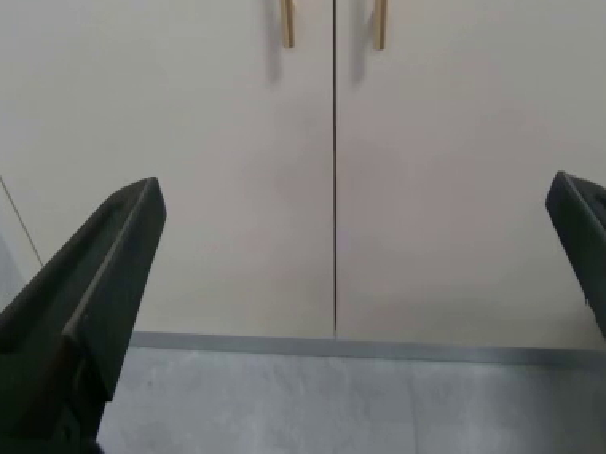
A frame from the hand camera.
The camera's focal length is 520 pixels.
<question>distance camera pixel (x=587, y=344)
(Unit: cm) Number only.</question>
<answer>75.4</answer>
